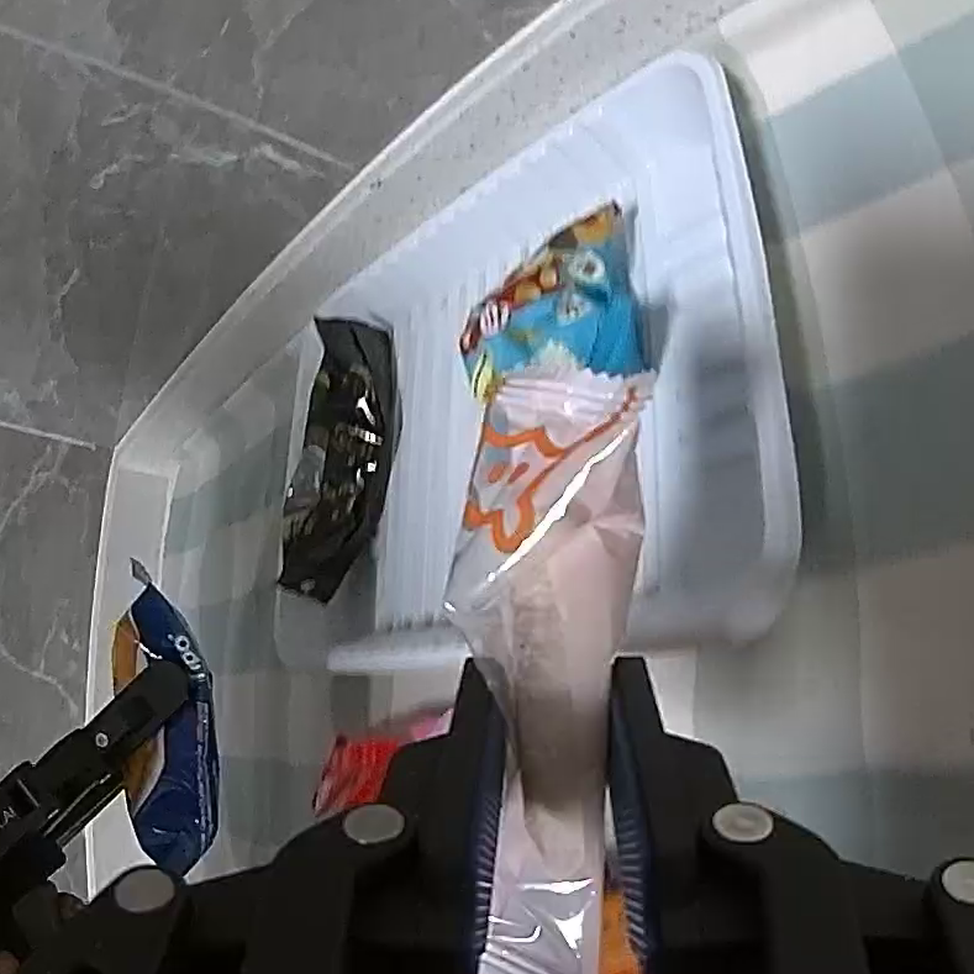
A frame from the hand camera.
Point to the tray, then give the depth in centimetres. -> (762, 374), 18.3 cm
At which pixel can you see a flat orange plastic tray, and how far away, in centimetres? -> Flat orange plastic tray not found
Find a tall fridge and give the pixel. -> Not in frame
